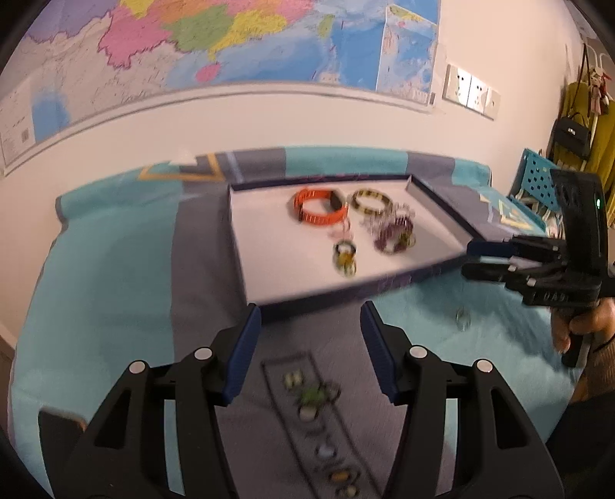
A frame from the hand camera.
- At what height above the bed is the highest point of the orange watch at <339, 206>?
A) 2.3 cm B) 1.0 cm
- A)
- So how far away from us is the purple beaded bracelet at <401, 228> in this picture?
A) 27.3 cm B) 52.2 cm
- A)
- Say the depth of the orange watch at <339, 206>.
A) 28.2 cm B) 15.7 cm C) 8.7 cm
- A)
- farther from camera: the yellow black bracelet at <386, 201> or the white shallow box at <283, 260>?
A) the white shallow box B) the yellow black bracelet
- B)
